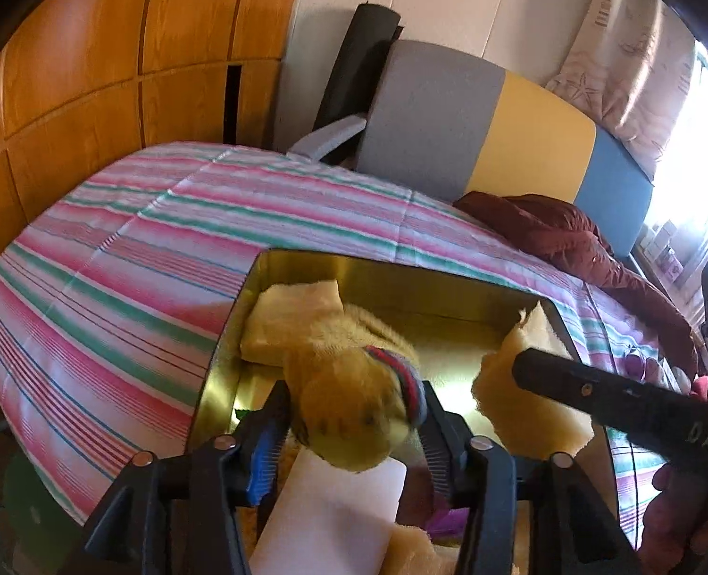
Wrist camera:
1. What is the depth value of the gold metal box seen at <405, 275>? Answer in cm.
23.4 centimetres.
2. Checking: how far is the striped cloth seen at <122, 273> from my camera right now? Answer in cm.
22.3 centimetres.
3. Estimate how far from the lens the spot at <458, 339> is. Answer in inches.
9.8 inches.
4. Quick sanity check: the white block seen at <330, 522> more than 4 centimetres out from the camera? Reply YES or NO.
YES.
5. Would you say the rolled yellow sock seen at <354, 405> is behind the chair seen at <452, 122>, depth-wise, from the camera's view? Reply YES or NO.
NO.
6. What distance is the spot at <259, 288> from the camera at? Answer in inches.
8.3 inches.
